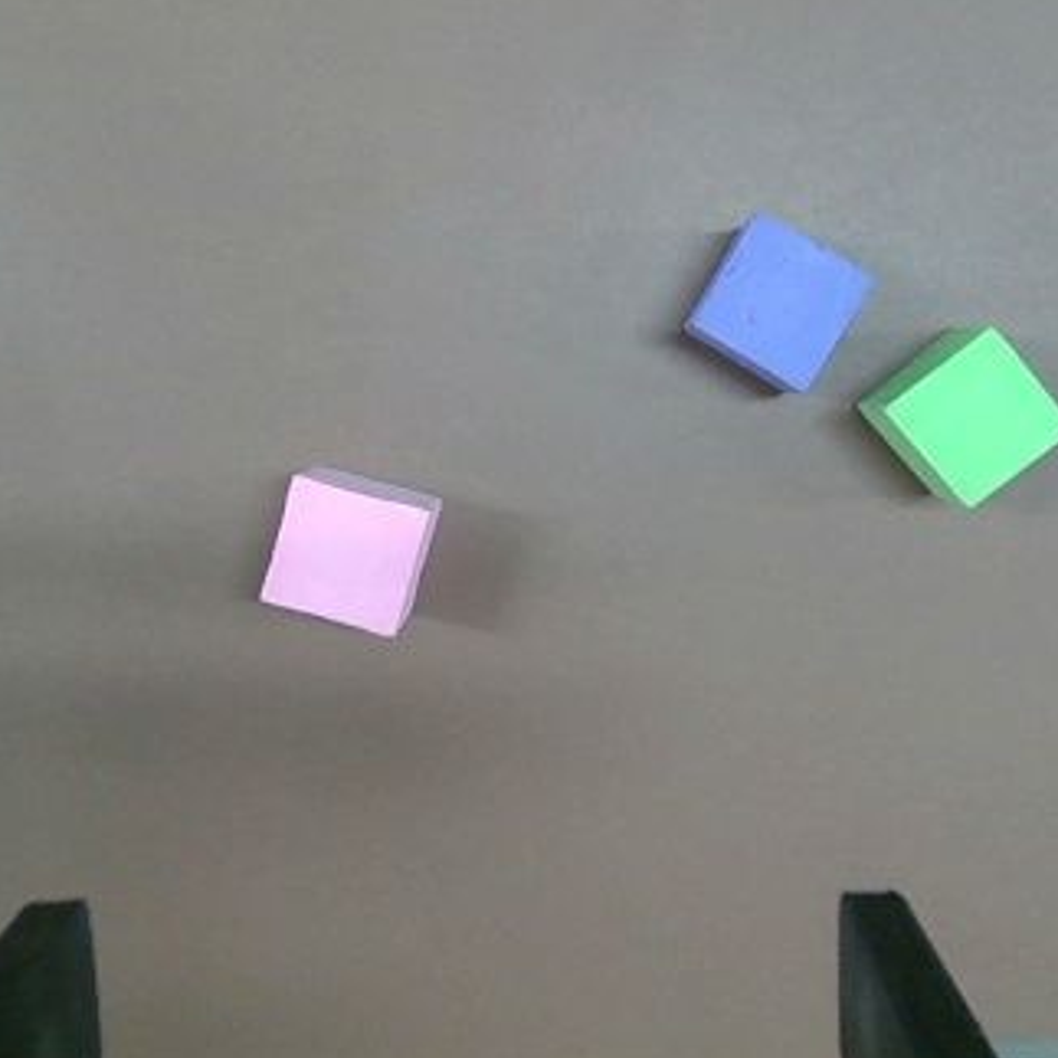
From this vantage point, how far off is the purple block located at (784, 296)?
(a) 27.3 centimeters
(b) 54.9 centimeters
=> b
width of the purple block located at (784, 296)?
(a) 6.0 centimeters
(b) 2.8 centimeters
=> a
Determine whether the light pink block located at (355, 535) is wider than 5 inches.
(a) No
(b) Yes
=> a
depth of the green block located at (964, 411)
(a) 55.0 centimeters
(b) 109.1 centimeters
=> a
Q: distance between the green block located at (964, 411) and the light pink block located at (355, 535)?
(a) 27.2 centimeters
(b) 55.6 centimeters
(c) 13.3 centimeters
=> a
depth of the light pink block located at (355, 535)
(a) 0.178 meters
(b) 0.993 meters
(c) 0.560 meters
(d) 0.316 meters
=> c
